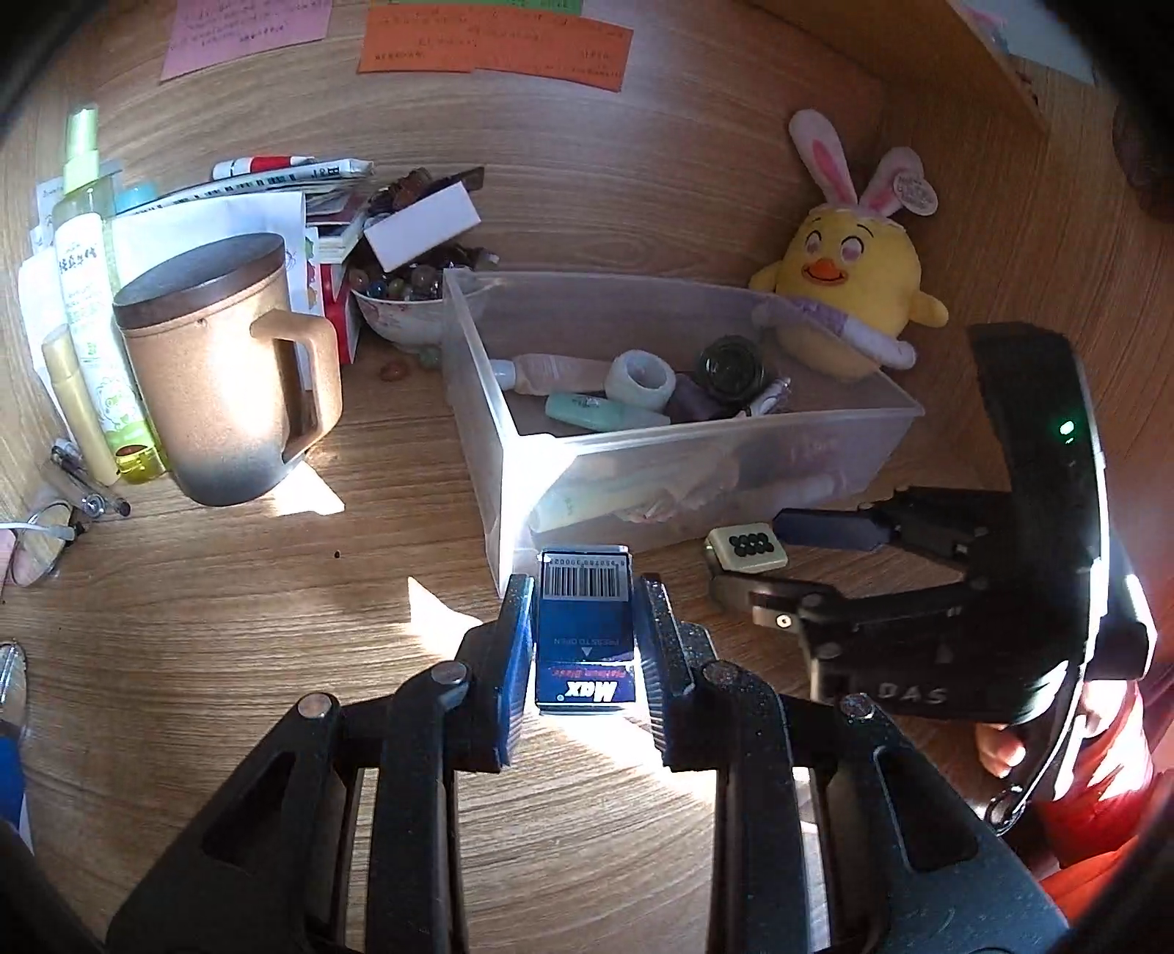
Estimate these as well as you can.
- If this photo were flipped left to right, would the white tape roll appear to the right or left of the brown mug?
- left
- If the camera were centred on the yellow plush chick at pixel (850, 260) and should pan to centre the white tape roll, which pan direction would be an error, left or right?
- right
- If the brown mug tows the yellow plush chick behind it, which way is the pair heading in the image, left or right?
- left
- Which of the white tape roll or the brown mug would a ball rolled straight from the camera at constant speed hit first, if aimed at each in turn?
- the brown mug
